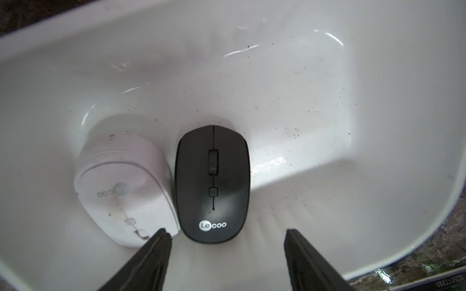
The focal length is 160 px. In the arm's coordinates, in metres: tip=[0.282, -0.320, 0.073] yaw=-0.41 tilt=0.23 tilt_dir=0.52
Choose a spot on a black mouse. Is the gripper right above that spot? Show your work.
Black mouse: at (212, 172)
Going straight down, the gripper lands at: (222, 208)
Error right in the image ≈ -0.007 m
Error up in the image ≈ 0.025 m
Image right, in the arm's axes = (cos(yaw), sin(yaw)) = (cos(-0.41), sin(-0.41)) = (0.917, -0.399)
Image up, in the arm's axes = (-sin(yaw), cos(yaw)) = (0.399, 0.917)
Move = error right × image right + error up × image up = -0.007 × (0.917, -0.399) + 0.025 × (0.399, 0.917) = (0.004, 0.026) m
Goal = tip + move = (0.282, -0.320) + (0.004, 0.026) = (0.286, -0.294) m
Distance to move = √(0.004² + 0.026²) = 0.026 m
Lined up (within 0.02 m)? 0.026 ≥ 0.02, so no
